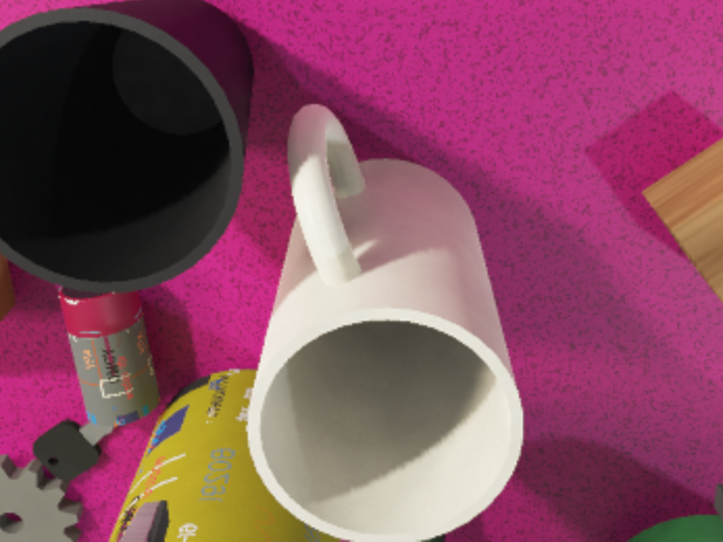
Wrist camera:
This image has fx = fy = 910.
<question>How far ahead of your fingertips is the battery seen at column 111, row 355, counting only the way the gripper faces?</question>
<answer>Approx. 16.0 centimetres.</answer>
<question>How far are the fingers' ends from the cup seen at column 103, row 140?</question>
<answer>18.2 centimetres, roughly.</answer>
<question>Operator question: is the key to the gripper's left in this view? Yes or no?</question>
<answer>Yes</answer>
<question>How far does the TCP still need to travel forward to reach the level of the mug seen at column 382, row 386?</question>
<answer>About 14.1 centimetres along the axis.</answer>
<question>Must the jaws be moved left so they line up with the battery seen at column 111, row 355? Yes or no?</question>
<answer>Yes</answer>
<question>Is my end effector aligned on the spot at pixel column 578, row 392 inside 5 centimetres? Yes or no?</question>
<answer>No</answer>
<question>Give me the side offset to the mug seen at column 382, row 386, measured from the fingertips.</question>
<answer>My estimate is 0.6 centimetres left.</answer>
